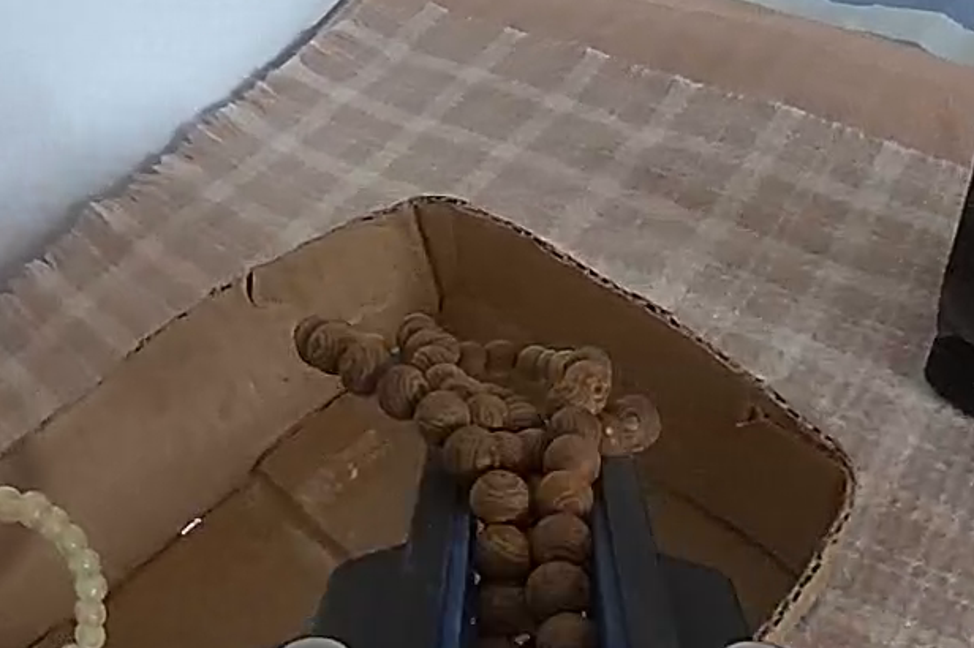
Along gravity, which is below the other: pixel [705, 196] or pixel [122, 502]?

Pixel [705, 196].

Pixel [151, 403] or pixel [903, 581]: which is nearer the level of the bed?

Pixel [903, 581].

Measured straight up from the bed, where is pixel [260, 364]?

33 millimeters.

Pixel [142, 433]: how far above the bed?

38 millimeters.

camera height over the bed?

250 millimeters.

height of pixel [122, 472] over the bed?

31 millimeters.

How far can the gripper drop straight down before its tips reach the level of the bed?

137 millimeters.

